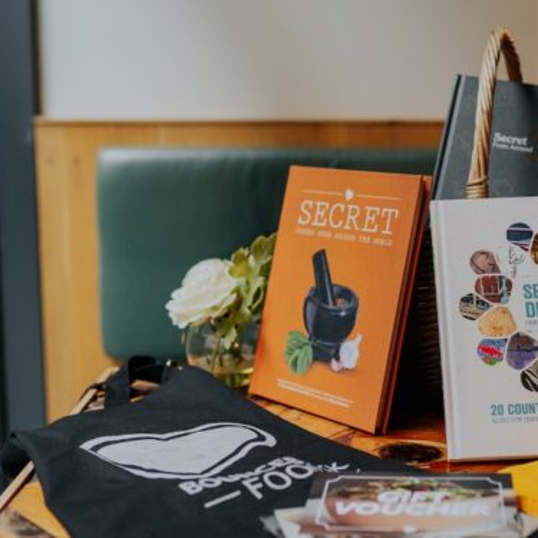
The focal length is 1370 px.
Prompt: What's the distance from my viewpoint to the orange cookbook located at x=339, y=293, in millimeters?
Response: 1415 mm.

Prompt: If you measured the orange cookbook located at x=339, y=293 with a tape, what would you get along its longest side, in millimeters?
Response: 252 mm.

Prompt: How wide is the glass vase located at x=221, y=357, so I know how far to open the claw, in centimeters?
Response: 8.0 cm.

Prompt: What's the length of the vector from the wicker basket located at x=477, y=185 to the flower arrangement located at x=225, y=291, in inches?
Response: 12.2 in.

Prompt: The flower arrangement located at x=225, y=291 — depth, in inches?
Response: 58.3 in.

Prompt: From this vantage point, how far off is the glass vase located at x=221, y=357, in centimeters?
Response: 151.0 cm.

